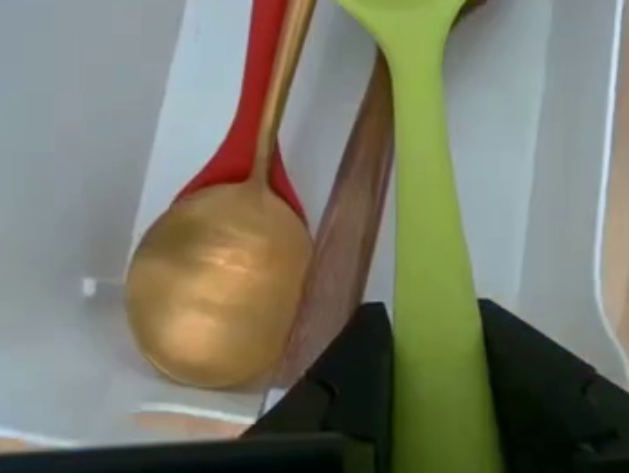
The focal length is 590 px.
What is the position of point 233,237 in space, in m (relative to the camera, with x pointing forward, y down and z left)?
(0.140, 0.000, 0.019)

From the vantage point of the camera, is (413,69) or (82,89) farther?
(82,89)

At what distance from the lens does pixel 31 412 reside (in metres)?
0.115

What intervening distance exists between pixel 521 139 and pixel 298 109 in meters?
0.070

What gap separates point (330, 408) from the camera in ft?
0.223

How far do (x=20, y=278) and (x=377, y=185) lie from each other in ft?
0.265

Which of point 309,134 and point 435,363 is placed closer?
point 435,363

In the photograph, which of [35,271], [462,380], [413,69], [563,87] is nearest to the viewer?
[462,380]

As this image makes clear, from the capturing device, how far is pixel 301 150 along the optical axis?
0.181 meters

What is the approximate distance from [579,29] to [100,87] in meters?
0.140

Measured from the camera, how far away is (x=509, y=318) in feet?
0.307

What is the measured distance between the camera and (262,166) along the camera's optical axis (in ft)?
0.475

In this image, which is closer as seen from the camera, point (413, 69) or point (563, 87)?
point (413, 69)

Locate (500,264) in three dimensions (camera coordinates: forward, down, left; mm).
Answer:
(172, 8, -56)

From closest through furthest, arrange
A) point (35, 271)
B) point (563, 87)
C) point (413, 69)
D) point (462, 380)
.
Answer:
point (462, 380) → point (413, 69) → point (35, 271) → point (563, 87)

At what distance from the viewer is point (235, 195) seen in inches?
5.62

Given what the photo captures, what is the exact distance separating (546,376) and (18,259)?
113 mm

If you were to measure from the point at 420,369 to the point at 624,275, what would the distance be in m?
0.117

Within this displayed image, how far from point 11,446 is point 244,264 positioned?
4.16 inches

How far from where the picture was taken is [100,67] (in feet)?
0.503

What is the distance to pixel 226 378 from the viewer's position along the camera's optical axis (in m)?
0.141

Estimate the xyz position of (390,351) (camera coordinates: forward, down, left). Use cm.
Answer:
(8.5, 1.7, -1.1)

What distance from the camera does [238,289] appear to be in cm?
13.9
